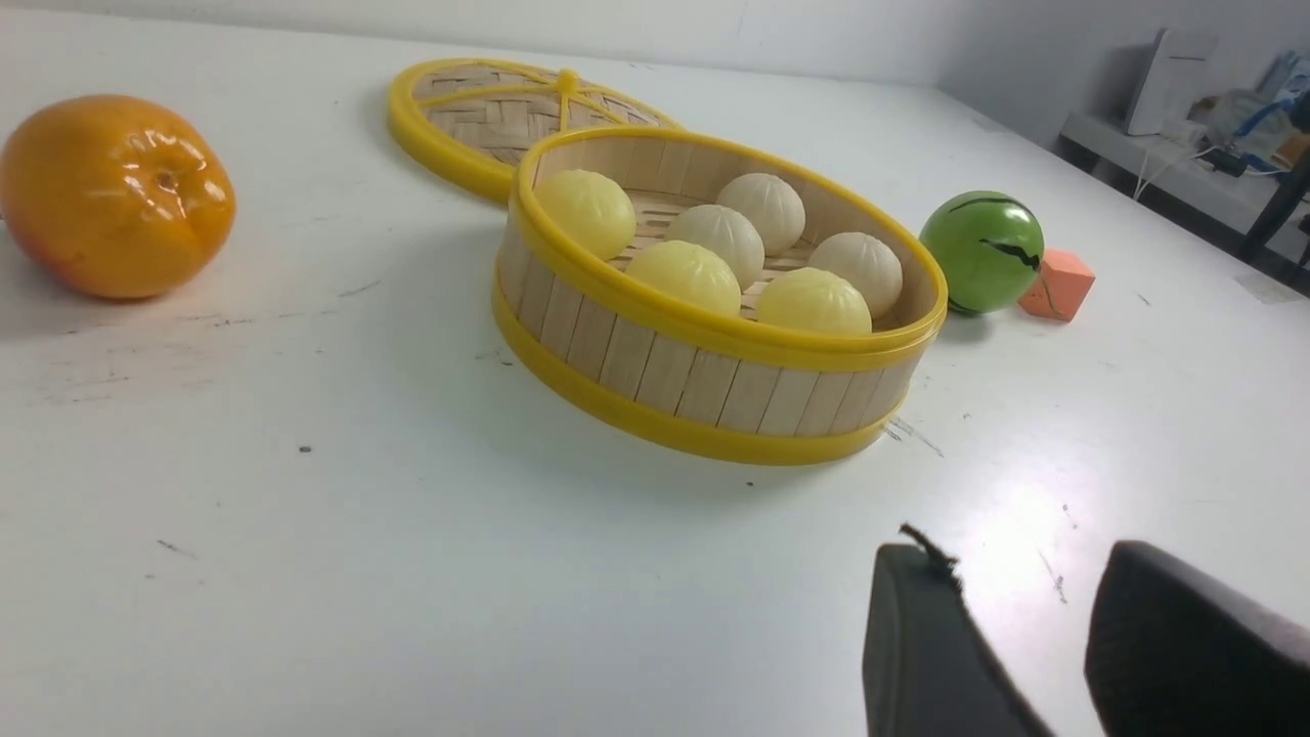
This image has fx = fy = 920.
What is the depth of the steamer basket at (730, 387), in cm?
42.1
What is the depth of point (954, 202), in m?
0.576
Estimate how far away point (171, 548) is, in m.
0.290
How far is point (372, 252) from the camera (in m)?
0.463
